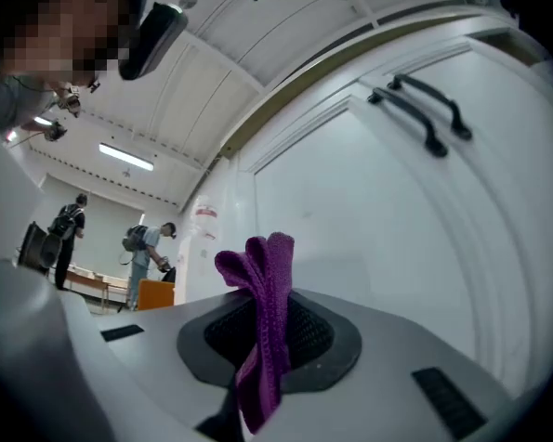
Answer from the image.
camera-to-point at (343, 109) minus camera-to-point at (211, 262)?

-82.2 cm

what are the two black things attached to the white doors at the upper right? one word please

handles

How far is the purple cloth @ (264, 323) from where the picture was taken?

8.0 cm

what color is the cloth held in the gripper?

the cloth is purple.

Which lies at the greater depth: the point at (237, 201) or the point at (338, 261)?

the point at (237, 201)

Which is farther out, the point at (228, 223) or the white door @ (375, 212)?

the point at (228, 223)

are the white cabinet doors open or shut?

they're shut

